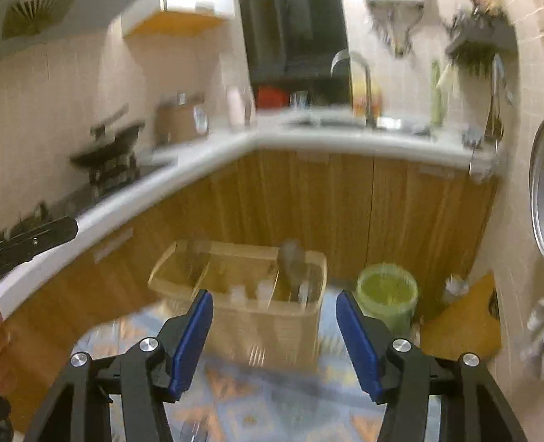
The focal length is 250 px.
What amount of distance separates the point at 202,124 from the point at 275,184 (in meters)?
0.490

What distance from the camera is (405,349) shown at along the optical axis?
0.069 metres

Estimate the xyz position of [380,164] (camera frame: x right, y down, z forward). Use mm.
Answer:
(414, -221, 893)

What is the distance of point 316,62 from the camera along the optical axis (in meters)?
1.348

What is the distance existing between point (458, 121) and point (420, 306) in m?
0.971

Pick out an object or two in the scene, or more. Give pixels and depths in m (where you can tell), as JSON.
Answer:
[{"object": "sink faucet", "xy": [369, 94], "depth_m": 1.116}, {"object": "white L-shaped counter", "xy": [318, 140], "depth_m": 0.969}, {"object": "patterned cloth", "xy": [298, 415], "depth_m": 0.239}, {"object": "wooden board", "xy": [461, 324], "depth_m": 0.633}, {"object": "green cup", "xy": [387, 291], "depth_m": 1.069}, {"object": "beige divided utensil caddy", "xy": [252, 296]}]

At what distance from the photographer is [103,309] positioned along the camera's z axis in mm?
579

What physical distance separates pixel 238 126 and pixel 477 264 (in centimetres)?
133.4

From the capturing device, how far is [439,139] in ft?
2.786

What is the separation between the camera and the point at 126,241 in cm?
64.4

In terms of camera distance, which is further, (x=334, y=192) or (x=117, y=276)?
(x=334, y=192)

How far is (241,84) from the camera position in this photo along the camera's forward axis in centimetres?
152.6

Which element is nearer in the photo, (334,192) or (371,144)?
(371,144)

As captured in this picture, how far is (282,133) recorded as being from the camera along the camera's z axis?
1.073 meters

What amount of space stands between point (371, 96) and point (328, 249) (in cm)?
83.7

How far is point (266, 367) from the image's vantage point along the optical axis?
0.297 m

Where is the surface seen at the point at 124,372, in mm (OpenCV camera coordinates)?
(-47, 46, 58)

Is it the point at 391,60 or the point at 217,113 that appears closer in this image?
the point at 391,60
